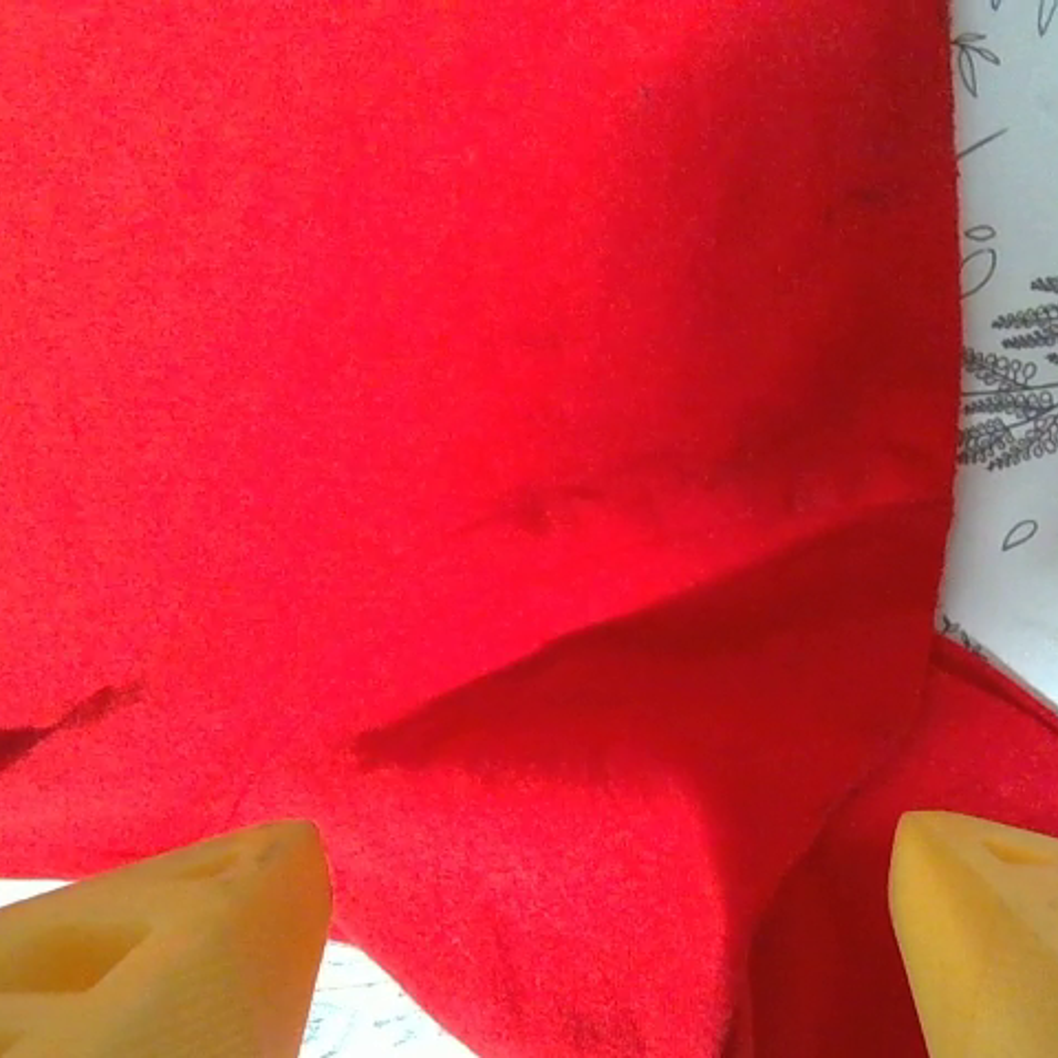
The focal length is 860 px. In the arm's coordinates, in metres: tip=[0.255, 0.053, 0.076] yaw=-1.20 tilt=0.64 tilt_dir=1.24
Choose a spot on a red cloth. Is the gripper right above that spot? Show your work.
Red cloth: at (355, 351)
Where the gripper would land: (771, 728)
Offset right in the image ≈ -0.094 m
Offset up in the image ≈ 0.071 m
Image right, in the arm's axes = (cos(yaw), sin(yaw)) = (cos(-1.20), sin(-1.20)) = (0.362, -0.932)
Image up, in the arm's axes = (-sin(yaw), cos(yaw)) = (0.932, 0.362)
Move = offset right × image right + offset up × image up = -0.094 × (0.362, -0.932) + 0.071 × (0.932, 0.362) = (0.032, 0.113) m
Target = tip + move = (0.255, 0.053) + (0.032, 0.113) = (0.287, 0.166) m
Length of the move = √(0.032² + 0.113²) = 0.117 m
Lined up (within 0.02 m)? 0.117 ≥ 0.02, so no
